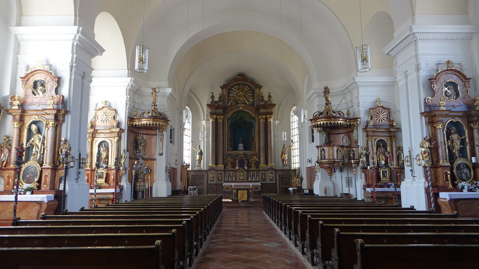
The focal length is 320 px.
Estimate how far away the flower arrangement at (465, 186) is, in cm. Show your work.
Edge pixels: (458, 187), (471, 185)
Physical size ≈ 28.8 cm
Size in pixels = √((471 − 458)² + (187 − 185)²) = 13 px
Distance from the camera = focal length × physical size / size in pixels = 320 × 28.8 / 13 = 708.9 cm
